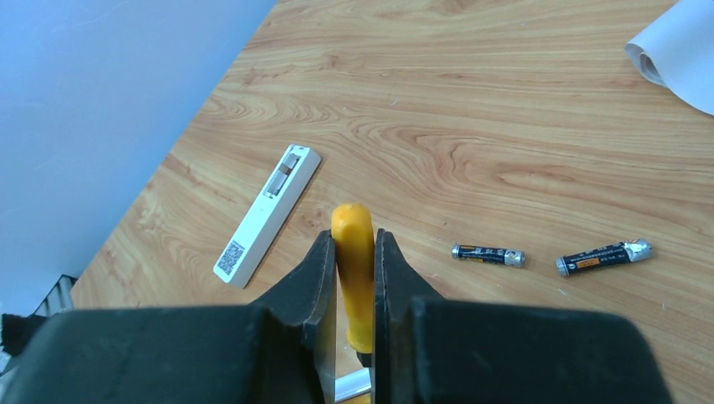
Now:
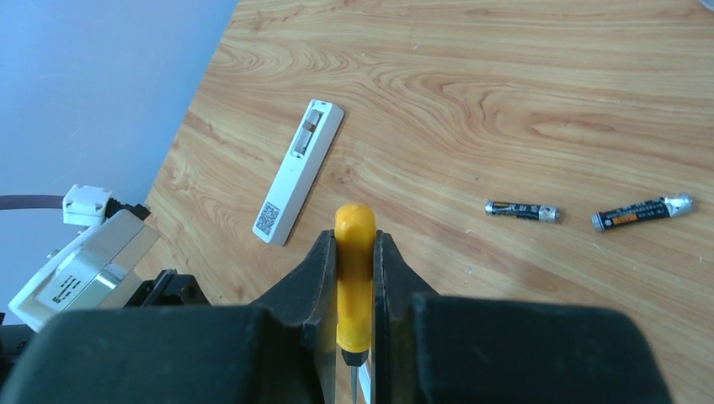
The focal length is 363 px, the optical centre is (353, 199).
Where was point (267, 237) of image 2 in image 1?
[227, 277]
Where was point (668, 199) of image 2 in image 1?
[627, 244]
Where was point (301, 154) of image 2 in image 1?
[274, 195]
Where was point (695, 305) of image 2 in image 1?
[663, 354]
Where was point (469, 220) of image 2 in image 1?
[436, 264]
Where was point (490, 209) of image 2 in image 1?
[456, 252]
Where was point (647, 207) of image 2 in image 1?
[609, 251]
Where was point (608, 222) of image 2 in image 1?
[572, 266]
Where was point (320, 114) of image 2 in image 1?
[297, 158]
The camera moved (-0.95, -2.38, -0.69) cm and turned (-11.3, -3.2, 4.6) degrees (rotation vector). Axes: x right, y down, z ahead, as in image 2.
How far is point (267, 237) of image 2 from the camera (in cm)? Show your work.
Match in image 1: (227, 277)
Lens distortion: small
With the camera's turn undone = (227, 277) rotated by (11.3, 3.2, -4.6) degrees = (256, 212)
Disparity in y = 212 - 237 = -25 px
Pixels from centre = 212 - 199 = 13 px
Depth = (focal length * move down - pixels from centre * move ahead) / disparity = (363 * (-2.38) - 13 * (-0.69)) / (-25) = (-863.94 - (-8.97)) / (-25) = -854.97 / (-25) = 34.2 cm
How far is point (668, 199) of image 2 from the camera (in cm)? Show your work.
Match in image 1: (627, 244)
Lens distortion: small
With the camera's turn undone = (627, 244) rotated by (11.3, 3.2, -4.6) degrees = (661, 149)
Disparity in y = 149 - 199 = -50 px
Pixels from centre = 149 - 199 = -50 px
Depth = (focal length * move down - pixels from centre * move ahead) / disparity = (363 * (-2.38) - (-50) * (-0.69)) / (-50) = (-863.94 - 34.5) / (-50) = -898.44 / (-50) = 18.0 cm
